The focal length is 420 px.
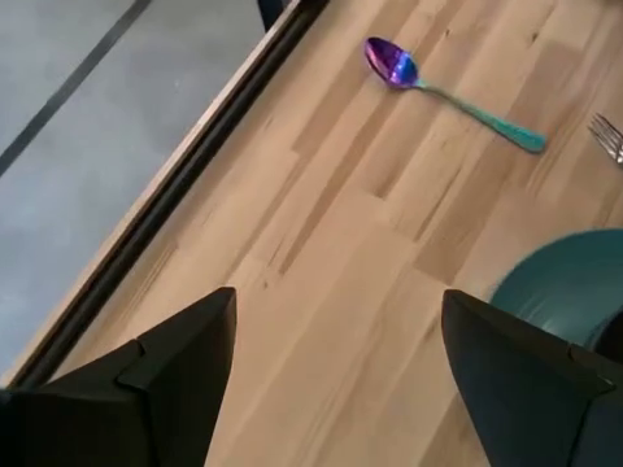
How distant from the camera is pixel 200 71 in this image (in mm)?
1642

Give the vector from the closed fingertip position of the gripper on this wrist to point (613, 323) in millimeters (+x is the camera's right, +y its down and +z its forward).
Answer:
(186, 38, 160)

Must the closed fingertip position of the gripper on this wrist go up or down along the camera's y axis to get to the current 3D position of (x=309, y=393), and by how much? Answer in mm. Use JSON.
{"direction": "down", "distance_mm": 115}

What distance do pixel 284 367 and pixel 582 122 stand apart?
362mm

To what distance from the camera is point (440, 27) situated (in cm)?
46.3

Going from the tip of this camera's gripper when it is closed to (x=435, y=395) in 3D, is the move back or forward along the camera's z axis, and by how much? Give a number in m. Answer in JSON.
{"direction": "forward", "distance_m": 0.229}

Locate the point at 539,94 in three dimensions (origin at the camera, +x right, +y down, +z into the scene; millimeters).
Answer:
(227, -139, 419)

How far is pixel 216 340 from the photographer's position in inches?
3.41

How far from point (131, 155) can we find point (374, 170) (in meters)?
1.398

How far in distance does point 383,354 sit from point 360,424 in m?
0.059

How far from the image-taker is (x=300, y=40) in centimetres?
48.3

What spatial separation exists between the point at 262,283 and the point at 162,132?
136.8cm

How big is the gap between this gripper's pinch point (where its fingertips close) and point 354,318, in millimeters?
266

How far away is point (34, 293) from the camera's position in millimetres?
1476

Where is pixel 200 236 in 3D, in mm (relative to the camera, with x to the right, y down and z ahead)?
(-110, 3, 417)

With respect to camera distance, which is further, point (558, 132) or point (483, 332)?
point (558, 132)

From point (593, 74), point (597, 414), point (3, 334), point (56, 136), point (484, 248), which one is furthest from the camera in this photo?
point (56, 136)

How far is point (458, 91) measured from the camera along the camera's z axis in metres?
0.433

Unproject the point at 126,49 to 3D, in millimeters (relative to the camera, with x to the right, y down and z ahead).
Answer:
(-772, -766, 1743)

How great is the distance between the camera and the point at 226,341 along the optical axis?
95 millimetres

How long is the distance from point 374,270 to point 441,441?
0.484 feet

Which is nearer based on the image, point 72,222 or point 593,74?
point 593,74

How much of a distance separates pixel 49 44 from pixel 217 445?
2082 mm

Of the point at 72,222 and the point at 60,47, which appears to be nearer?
the point at 72,222

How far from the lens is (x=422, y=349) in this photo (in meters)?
0.351

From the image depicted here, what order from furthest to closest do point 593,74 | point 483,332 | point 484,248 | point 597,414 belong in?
point 593,74
point 484,248
point 483,332
point 597,414

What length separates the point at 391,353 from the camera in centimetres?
35.4
